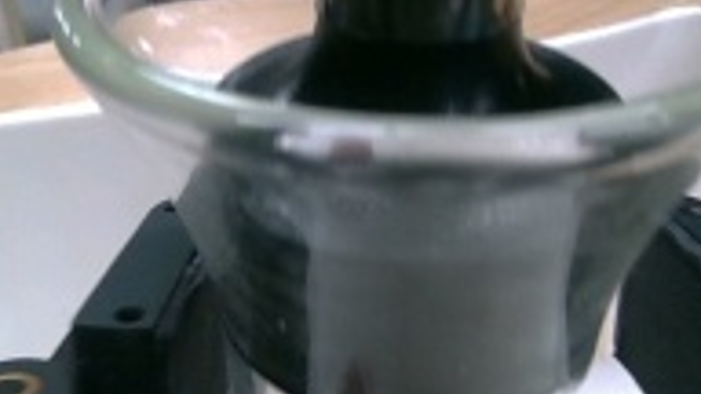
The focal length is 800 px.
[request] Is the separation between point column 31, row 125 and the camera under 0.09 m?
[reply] no
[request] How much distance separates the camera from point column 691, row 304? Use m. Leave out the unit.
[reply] 0.083
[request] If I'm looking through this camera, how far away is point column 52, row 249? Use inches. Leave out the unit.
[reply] 6.6
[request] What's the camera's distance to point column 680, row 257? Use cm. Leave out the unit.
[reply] 8.6
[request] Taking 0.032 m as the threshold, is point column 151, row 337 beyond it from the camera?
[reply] yes
